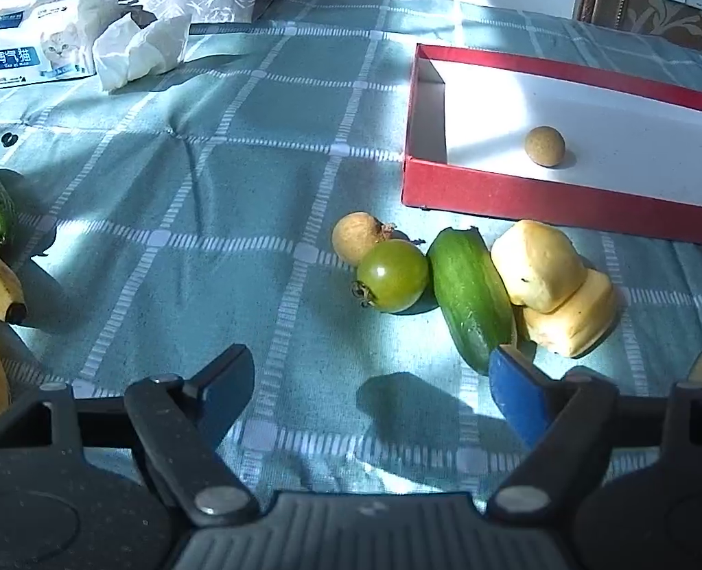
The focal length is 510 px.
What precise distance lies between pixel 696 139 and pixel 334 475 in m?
0.42

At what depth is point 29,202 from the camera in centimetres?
29.9

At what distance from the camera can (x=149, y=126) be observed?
35.5 cm

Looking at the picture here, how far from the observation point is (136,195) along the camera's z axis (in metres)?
0.30

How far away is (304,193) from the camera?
30.5 centimetres

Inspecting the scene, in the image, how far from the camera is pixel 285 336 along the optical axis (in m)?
0.23

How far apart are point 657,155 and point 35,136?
510 mm

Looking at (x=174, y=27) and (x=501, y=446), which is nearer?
(x=501, y=446)

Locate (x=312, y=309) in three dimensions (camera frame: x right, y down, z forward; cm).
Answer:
(-1.8, 1.2, 24.6)

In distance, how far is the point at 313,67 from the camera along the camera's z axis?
0.43 m

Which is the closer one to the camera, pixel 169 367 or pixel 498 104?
pixel 169 367

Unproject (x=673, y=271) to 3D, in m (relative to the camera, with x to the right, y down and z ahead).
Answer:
(0.199, -0.003, 0.272)

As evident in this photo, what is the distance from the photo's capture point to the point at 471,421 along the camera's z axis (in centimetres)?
21.3

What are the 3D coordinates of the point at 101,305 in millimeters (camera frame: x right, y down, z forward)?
(-131, 13, 247)

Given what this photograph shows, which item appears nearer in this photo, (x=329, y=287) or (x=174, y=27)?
(x=329, y=287)

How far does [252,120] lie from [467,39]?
27.4 centimetres

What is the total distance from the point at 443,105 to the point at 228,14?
0.26 m

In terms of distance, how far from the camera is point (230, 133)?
352mm

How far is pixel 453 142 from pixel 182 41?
0.26 m

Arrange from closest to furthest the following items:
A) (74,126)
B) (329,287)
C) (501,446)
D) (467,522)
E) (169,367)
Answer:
(467,522) → (501,446) → (169,367) → (329,287) → (74,126)

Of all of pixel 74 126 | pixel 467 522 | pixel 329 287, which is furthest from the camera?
pixel 74 126

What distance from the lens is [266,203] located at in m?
0.30

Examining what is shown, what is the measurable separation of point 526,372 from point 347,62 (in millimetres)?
395
